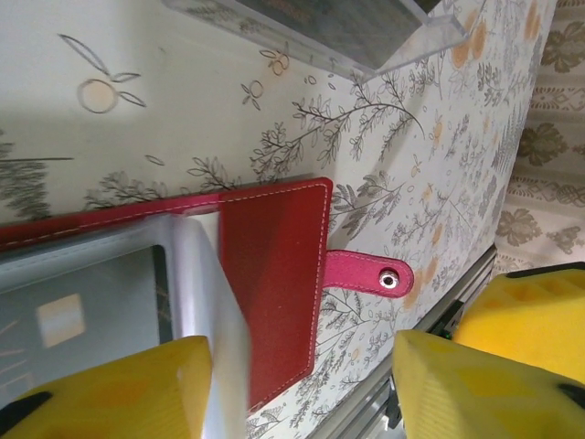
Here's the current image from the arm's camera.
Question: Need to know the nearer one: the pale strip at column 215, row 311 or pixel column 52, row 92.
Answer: Pixel column 52, row 92

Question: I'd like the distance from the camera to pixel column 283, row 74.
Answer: 13.0 cm

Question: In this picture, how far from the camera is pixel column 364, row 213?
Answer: 20.7 cm

